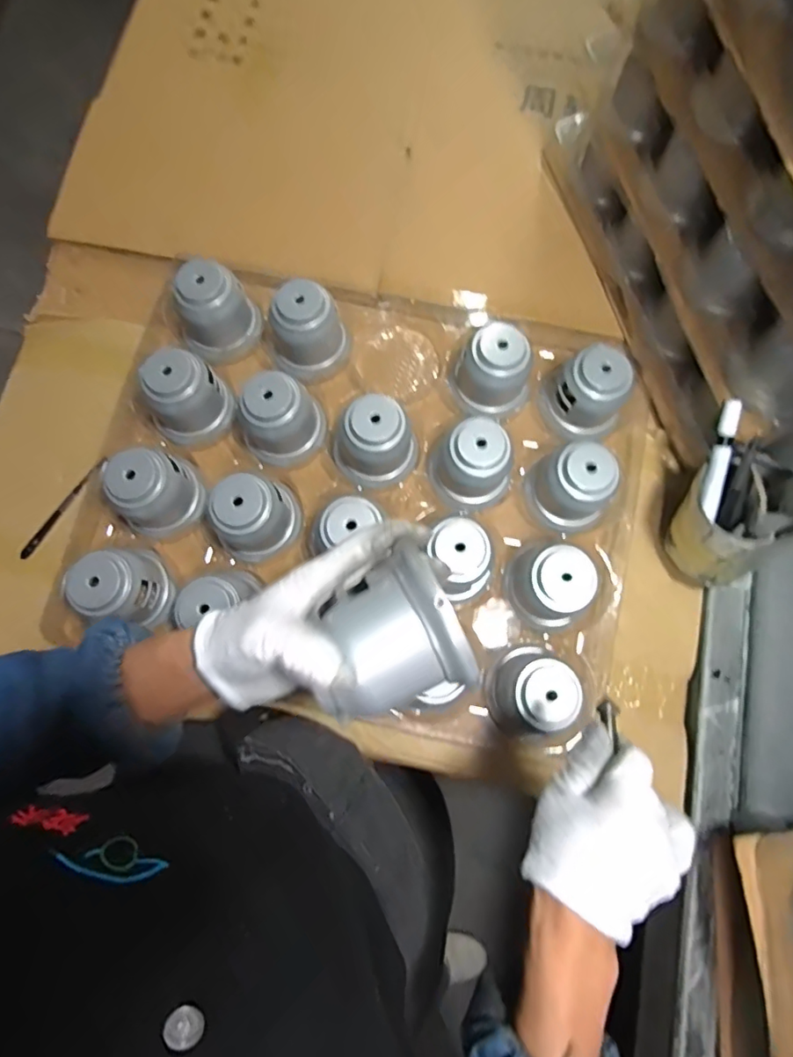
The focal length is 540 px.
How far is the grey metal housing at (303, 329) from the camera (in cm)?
59.2
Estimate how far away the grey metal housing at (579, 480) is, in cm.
56.0
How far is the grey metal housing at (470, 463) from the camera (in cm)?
56.7
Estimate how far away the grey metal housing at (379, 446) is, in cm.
56.9
